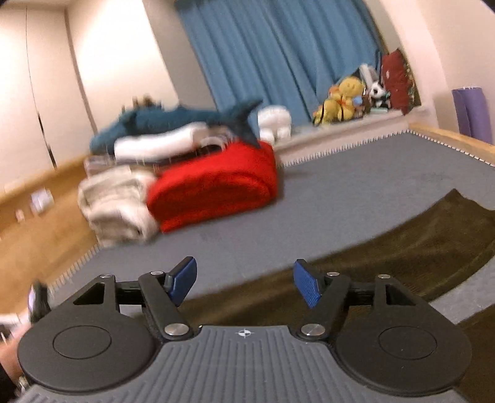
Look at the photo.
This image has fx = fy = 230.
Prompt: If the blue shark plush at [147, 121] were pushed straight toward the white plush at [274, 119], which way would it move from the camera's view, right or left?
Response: right

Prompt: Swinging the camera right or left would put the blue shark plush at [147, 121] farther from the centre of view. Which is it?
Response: right

